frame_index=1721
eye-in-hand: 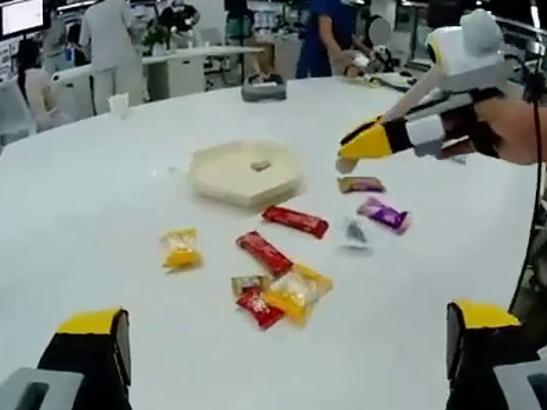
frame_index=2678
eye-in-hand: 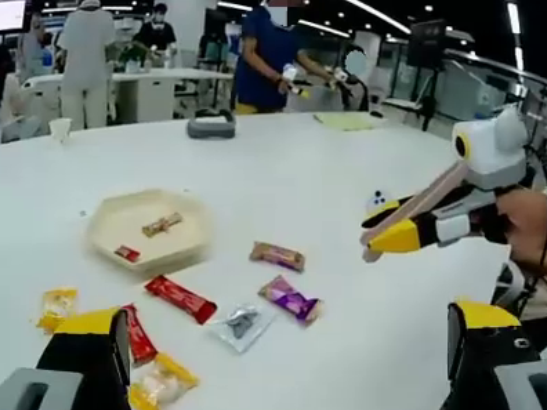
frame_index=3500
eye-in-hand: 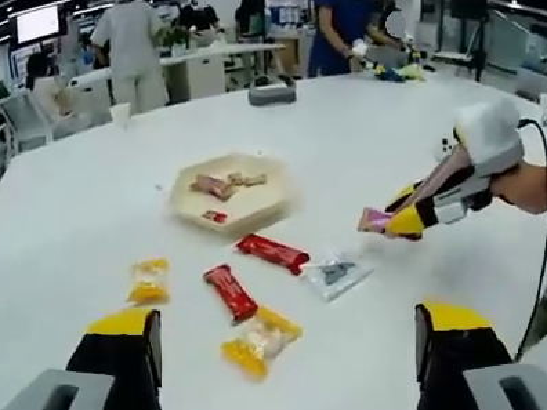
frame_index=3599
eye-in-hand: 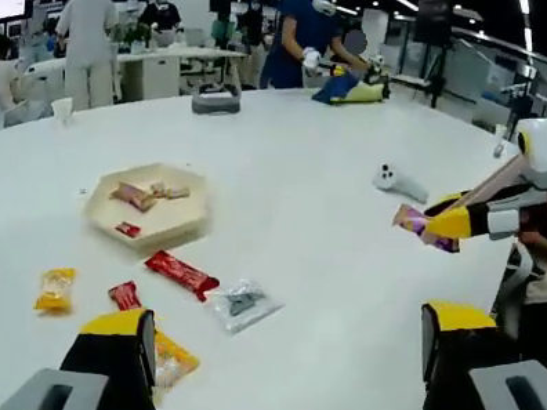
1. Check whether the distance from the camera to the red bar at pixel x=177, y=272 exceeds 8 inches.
Yes.
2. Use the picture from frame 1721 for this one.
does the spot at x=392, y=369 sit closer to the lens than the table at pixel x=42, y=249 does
Yes.
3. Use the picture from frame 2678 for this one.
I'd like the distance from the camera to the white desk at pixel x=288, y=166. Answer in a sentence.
The camera is 32.4 inches from the white desk at pixel x=288, y=166.
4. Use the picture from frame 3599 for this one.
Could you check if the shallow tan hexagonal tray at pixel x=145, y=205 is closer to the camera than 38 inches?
Yes.
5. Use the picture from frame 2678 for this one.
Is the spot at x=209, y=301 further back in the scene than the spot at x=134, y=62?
No.
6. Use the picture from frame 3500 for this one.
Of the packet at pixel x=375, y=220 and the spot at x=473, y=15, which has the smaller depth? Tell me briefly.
The packet at pixel x=375, y=220, I think.
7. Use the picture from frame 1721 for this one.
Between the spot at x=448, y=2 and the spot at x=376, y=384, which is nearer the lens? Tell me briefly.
The spot at x=376, y=384, it seems.
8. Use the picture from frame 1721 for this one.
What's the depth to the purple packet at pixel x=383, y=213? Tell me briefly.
Somewhere near 17.0 inches.
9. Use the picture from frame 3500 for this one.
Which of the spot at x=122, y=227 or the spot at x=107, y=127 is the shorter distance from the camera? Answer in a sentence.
That would be the spot at x=122, y=227.
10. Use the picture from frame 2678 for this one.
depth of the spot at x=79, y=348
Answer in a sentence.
I'd say 2.8 inches.
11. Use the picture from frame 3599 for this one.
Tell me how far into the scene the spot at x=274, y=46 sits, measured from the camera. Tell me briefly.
Looks like 57.4 inches.
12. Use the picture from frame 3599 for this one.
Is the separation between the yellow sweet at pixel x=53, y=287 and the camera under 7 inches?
No.
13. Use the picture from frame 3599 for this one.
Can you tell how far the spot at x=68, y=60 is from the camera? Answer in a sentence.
It's about 62.8 inches away.
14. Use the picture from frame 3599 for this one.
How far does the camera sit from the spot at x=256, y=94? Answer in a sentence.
That's 48.5 inches.
